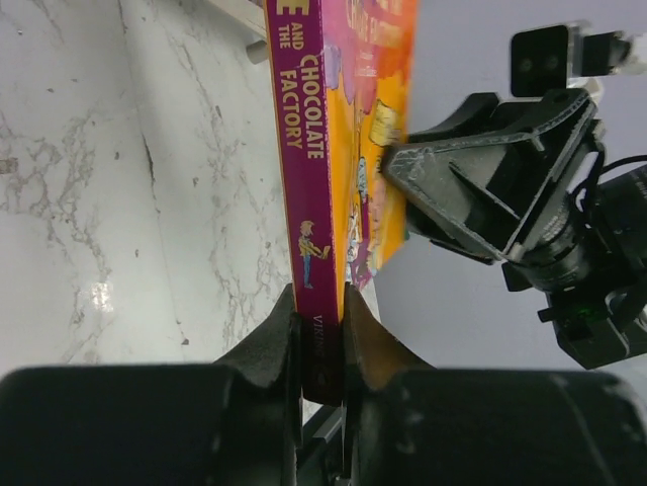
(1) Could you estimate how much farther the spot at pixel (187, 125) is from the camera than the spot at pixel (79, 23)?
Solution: 3.5 in
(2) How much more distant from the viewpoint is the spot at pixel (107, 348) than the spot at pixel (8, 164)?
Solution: 1.5 in
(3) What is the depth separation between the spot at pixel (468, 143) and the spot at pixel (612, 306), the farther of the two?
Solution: 3.6 in
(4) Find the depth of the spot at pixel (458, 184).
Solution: 7.7 in
